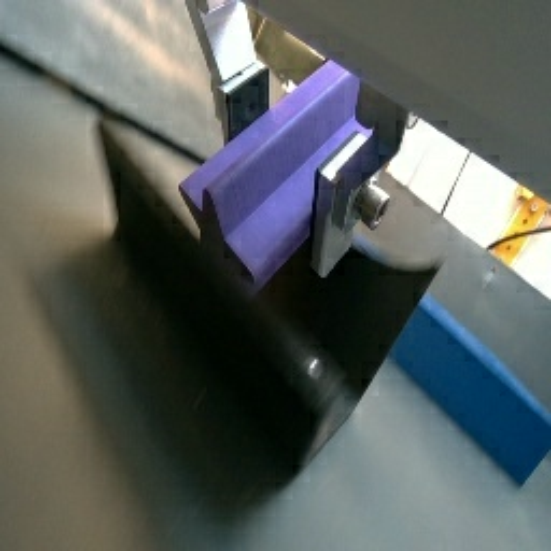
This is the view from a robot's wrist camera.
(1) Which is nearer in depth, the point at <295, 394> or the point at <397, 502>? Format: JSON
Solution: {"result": "point at <295, 394>"}
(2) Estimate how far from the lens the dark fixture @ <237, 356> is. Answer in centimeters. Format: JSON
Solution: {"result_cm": 11.4}
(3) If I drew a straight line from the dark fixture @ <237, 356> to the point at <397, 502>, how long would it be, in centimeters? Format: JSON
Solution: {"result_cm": 9.1}
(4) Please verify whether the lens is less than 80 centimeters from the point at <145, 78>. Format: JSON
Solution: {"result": true}
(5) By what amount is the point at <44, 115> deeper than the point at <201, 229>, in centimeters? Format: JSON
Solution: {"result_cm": 9.8}
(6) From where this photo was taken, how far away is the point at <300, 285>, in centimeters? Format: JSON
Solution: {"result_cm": 19.1}
